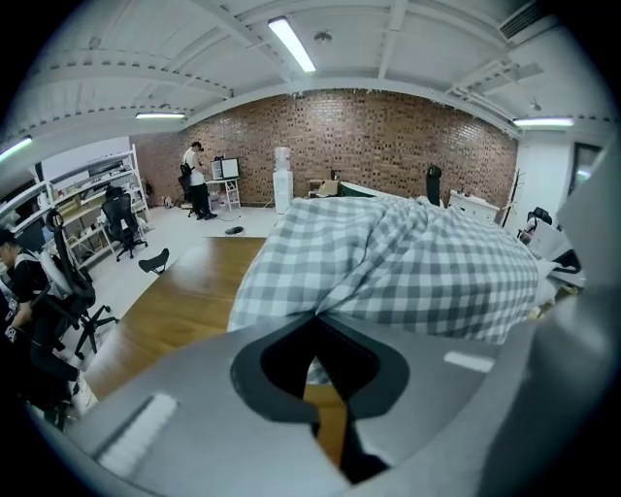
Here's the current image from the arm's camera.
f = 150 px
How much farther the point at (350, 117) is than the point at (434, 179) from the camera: 2.2 ft.
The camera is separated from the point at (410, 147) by 7.4 ft.
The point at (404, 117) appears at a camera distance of 6.7 ft.
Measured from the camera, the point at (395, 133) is 7.3 ft away.
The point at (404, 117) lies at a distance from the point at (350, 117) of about 3.5 ft.
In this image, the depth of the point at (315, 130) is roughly 8.2 ft.
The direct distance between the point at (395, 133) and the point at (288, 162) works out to 7.1 ft.
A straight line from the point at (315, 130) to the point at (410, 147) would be 6.3 ft long.
